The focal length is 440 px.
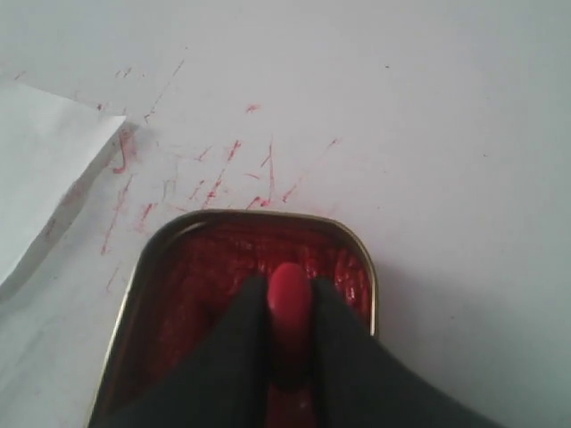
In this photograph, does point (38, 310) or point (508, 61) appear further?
point (508, 61)

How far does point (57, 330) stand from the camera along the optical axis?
0.555 ft

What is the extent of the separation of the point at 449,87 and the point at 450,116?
0.057ft

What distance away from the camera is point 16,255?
0.19 meters

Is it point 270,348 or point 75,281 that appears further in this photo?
point 75,281

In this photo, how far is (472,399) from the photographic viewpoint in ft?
0.46

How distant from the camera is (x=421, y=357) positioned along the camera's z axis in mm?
149

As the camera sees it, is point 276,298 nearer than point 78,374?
Yes

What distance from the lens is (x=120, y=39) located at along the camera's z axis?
0.826 feet

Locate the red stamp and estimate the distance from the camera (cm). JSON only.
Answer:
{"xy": [289, 298], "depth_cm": 10.1}

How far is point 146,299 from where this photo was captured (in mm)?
148

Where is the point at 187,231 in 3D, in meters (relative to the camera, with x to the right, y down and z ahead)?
(-0.035, 0.013, 0.161)

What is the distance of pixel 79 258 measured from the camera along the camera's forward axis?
0.602 ft

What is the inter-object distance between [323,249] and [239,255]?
1.19 inches

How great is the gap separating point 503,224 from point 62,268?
177mm

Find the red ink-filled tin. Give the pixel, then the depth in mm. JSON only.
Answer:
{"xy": [205, 267], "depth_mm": 155}

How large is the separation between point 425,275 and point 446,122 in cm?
7.3

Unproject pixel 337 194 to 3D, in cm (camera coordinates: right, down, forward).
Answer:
(2.2, 0.0, 18.5)

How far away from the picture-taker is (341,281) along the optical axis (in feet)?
0.49
